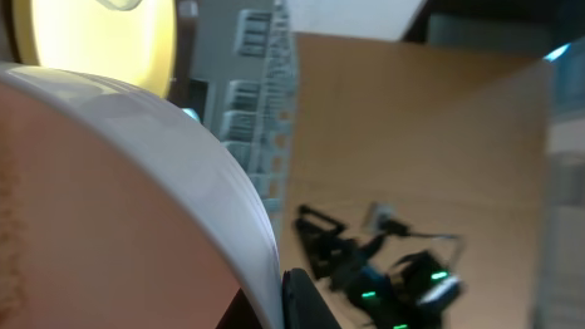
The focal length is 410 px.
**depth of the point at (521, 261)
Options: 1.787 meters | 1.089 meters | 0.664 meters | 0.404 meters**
1.089 meters

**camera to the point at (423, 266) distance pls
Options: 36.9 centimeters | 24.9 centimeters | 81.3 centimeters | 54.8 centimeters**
54.8 centimeters

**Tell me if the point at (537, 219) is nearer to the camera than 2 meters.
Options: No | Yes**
Yes

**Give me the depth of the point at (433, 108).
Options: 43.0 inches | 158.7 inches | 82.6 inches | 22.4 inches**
43.0 inches

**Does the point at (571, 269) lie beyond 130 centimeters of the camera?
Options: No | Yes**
Yes

